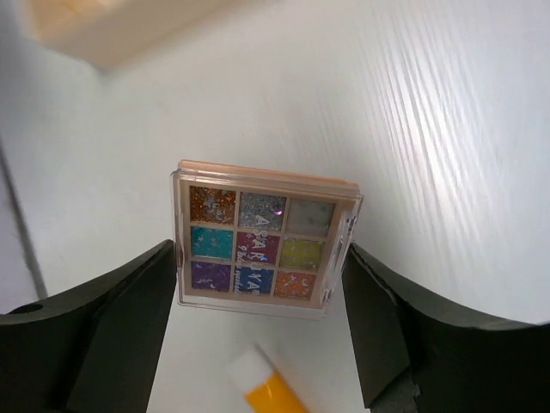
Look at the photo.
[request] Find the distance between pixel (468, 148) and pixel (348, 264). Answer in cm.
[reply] 13.8
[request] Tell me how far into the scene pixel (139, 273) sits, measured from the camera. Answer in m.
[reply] 0.104
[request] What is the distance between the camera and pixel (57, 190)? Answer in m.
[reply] 0.332
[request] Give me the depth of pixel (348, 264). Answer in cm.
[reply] 13.7
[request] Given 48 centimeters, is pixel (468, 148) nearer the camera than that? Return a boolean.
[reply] true
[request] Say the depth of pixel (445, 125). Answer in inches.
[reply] 8.6
